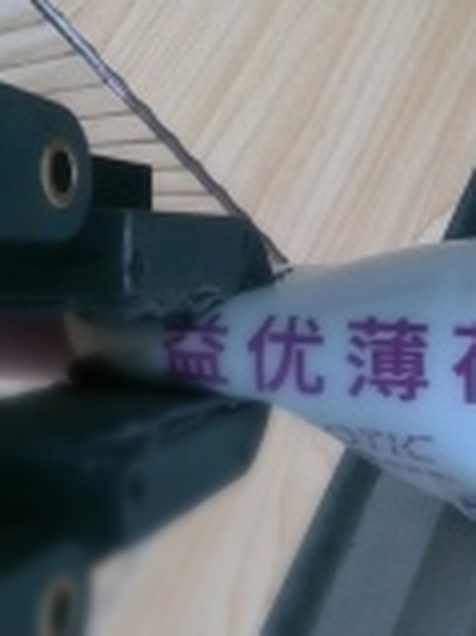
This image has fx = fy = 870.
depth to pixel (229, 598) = 12.6 inches.
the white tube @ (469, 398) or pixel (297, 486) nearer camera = The white tube @ (469, 398).
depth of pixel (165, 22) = 10.4 inches.
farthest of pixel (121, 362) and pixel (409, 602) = Pixel (409, 602).
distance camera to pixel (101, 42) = 9.8 inches.
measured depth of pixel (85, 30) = 9.7 inches.
